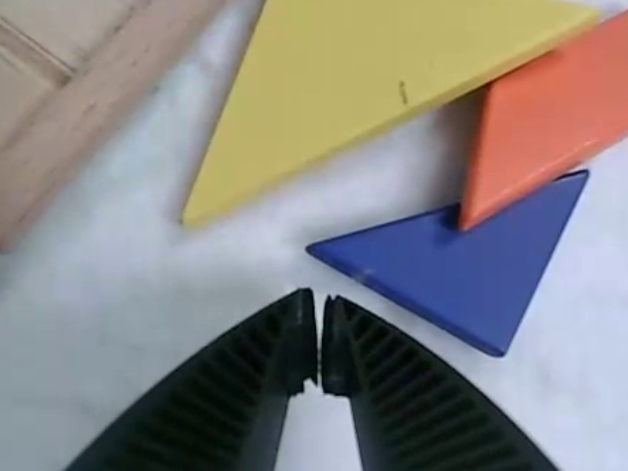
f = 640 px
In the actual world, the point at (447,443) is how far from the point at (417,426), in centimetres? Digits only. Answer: 0.5
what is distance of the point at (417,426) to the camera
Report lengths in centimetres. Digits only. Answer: 9.2
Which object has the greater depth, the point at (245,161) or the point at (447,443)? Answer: point at (245,161)
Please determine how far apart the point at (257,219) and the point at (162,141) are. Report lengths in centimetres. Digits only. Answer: 2.7
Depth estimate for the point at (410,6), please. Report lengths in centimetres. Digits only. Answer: 13.8
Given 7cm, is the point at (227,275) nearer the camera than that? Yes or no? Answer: No
